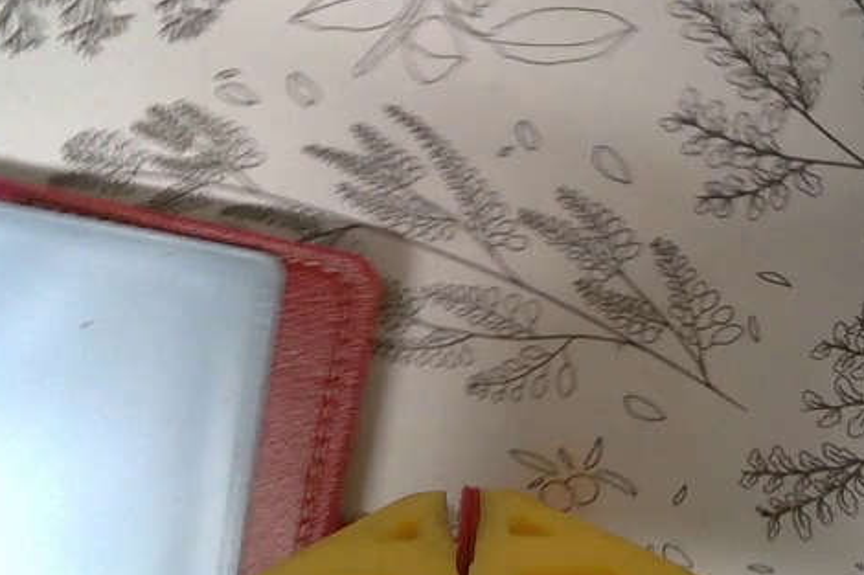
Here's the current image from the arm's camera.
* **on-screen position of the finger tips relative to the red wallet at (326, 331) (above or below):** below
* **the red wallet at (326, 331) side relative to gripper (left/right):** left
